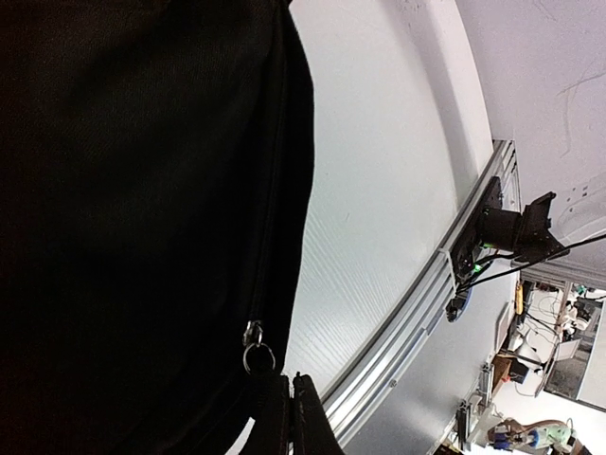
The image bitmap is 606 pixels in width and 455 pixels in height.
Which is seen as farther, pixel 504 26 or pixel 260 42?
pixel 504 26

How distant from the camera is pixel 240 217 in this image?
197 mm

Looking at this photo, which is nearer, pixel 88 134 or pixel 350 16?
pixel 88 134

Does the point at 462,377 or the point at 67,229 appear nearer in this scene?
the point at 67,229

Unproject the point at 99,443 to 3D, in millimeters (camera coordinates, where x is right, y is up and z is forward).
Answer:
(-129, -146, 151)

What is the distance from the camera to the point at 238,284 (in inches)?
7.95

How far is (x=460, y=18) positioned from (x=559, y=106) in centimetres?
21.7

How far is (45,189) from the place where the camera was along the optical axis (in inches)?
4.93

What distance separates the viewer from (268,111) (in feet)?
0.625

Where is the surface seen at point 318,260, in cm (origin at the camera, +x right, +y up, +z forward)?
(2.0, -3.3, 27.4)

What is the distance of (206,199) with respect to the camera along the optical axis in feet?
0.604

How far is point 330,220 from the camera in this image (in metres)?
0.275

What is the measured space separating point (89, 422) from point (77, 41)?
220mm

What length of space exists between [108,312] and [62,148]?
9.1cm

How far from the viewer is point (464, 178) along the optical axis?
434mm

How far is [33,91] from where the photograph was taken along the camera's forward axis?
0.113 m

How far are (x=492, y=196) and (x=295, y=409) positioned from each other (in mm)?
520
